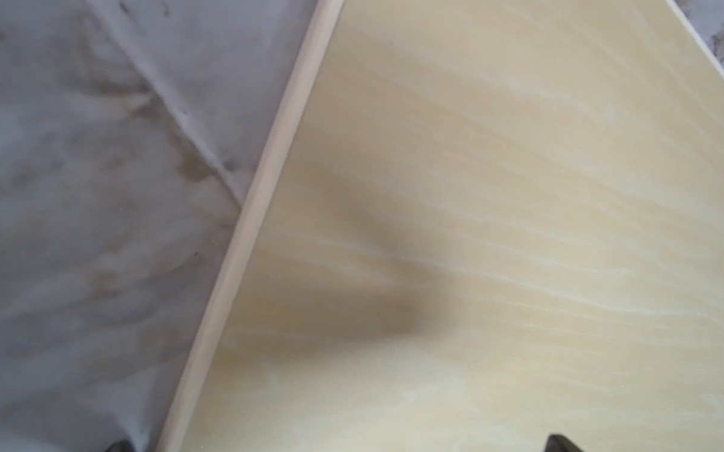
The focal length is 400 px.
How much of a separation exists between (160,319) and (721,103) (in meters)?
0.228

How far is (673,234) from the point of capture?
18.1cm

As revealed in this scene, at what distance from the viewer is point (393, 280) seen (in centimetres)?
11.6

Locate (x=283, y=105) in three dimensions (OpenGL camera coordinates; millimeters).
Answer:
(-18, 26, -93)

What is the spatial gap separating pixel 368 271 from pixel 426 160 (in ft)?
0.109

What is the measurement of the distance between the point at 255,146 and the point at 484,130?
67mm

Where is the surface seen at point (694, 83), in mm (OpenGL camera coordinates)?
(131, 53, -168)

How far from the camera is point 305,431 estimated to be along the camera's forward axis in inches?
4.36

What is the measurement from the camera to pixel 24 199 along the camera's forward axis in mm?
73

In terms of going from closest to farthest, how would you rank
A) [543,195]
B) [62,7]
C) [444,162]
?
[62,7] → [444,162] → [543,195]

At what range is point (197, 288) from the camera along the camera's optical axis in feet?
0.299

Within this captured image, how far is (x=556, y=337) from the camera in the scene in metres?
0.156

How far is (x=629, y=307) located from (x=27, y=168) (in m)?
0.208

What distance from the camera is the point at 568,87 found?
5.26 inches

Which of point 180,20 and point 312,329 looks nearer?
point 180,20

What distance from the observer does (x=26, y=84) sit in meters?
0.070

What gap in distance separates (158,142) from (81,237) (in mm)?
23

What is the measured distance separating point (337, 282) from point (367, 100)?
0.146ft

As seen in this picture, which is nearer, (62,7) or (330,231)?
(62,7)

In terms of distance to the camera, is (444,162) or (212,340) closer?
(212,340)

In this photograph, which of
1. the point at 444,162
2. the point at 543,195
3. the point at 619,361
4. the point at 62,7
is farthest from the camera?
the point at 619,361

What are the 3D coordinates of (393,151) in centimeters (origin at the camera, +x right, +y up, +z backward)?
(0.8, 1.8, -10.8)

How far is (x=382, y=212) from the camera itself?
110 mm
